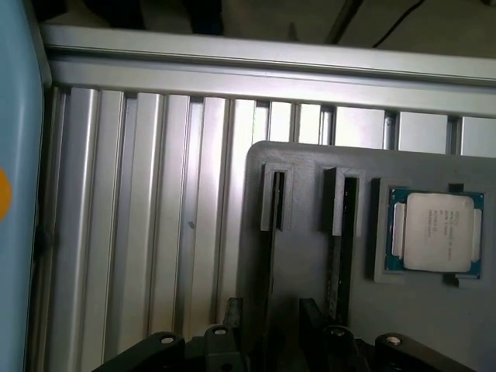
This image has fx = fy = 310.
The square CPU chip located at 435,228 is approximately 5.2 cm in width.
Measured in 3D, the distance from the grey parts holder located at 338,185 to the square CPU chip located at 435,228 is 6.1 cm.
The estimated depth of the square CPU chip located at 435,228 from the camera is 16.4 cm.
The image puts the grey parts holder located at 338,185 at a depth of 15.5 cm.
